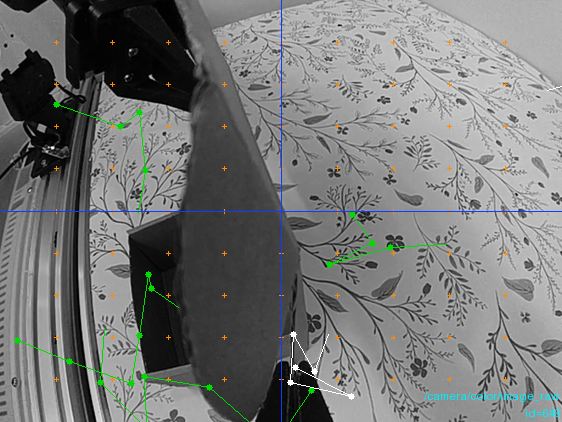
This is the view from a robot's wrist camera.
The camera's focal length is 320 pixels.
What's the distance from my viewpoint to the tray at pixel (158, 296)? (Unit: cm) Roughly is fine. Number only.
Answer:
23
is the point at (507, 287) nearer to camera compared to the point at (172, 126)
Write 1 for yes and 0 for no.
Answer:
1
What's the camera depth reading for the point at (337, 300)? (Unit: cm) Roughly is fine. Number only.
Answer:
23
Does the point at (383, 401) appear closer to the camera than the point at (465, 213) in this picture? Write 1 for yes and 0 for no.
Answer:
1
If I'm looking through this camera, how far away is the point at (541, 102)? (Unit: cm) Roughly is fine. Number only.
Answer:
33
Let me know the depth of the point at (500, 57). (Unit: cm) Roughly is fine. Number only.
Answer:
41
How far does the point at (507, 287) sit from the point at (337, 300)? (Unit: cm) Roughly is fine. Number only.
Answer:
15
